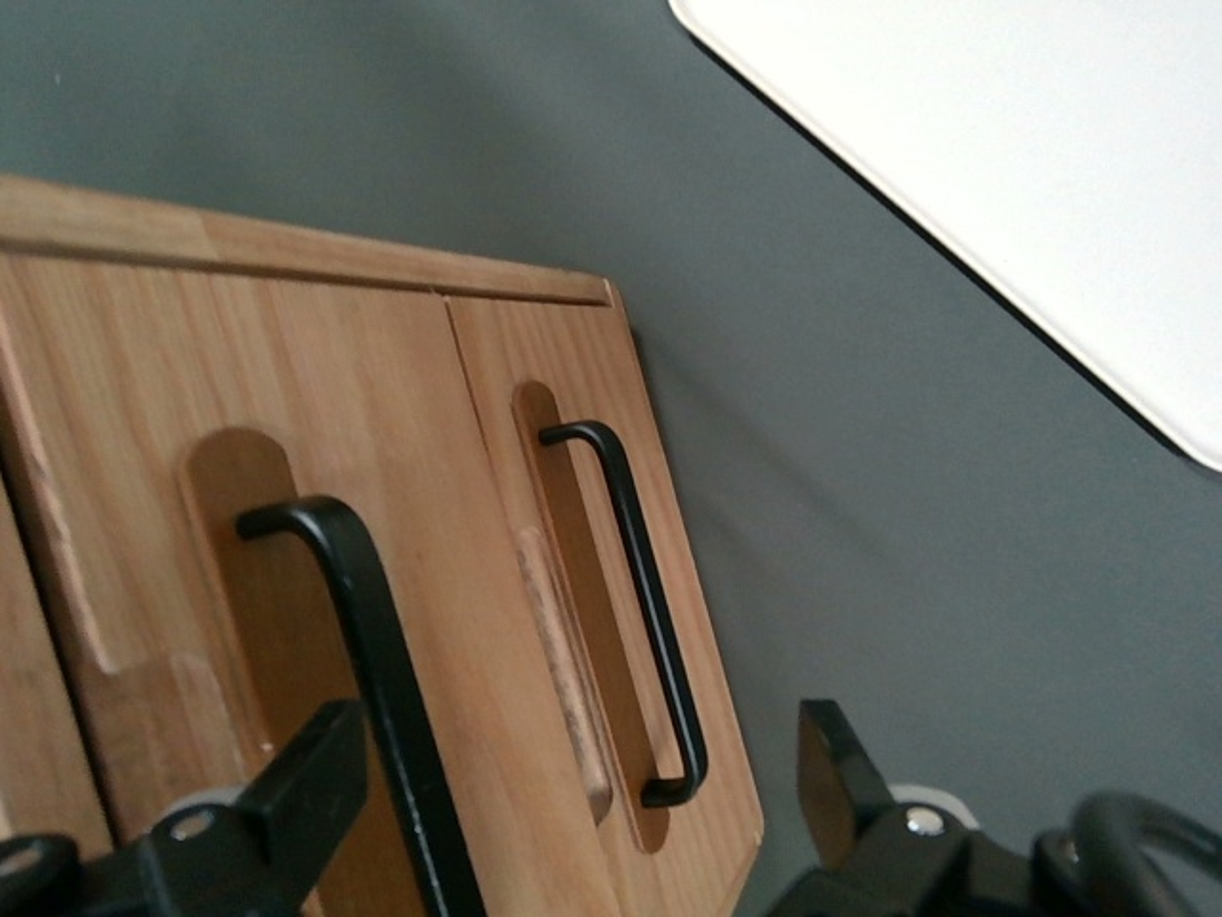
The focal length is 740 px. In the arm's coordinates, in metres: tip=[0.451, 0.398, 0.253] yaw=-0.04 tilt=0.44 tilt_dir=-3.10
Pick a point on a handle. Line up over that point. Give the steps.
Handle: at (325, 524)
Where the gripper would land: (819, 478)
Gap right in the picture ≈ -0.061 m
Gap up in the picture ≈ 0.037 m (as if seen from straight overhead; perspective puts the point's pixel below the landing spot)
Picture right, in the arm's axes = (cos(yaw), sin(yaw)) = (cos(-0.04), sin(-0.04)) = (0.999, -0.040)
Picture up, in the arm's axes = (-sin(yaw), cos(yaw)) = (0.040, 0.999)
Move = gap right · picture right + gap up · picture up = -0.061 · (0.999, -0.040) + 0.037 · (0.040, 0.999) = (-0.059, 0.039) m
Target = tip + move = (0.451, 0.398) + (-0.059, 0.039) = (0.392, 0.437) m
Length of the move = √((-0.059)² + 0.039²) = 0.071 m
Lined up before moving (within 0.02 m)? 0.071 ≥ 0.02, so no
